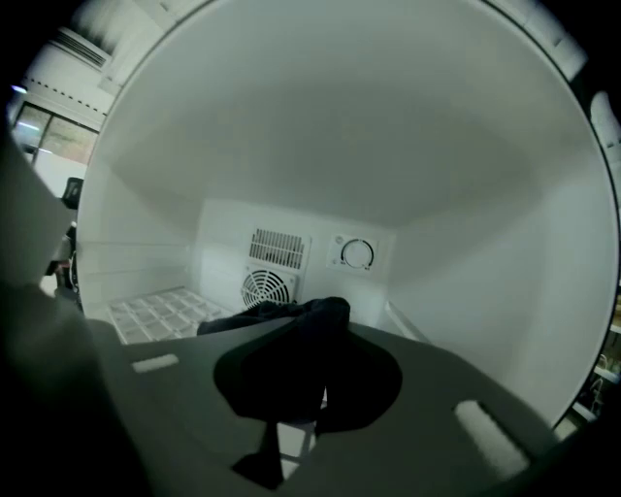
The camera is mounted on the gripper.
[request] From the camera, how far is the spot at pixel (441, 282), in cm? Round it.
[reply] Roughly 8 centimeters from the viewpoint.
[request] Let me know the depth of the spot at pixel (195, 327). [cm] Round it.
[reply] It's about 15 centimeters away.
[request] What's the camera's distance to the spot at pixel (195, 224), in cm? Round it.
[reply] Roughly 24 centimeters from the viewpoint.
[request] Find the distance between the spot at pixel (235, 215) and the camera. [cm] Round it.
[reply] Looks like 23 centimeters.
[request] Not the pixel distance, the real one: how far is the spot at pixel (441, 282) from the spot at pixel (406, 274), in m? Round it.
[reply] My estimate is 0.06 meters.
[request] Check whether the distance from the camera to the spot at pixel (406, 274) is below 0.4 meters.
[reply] Yes.
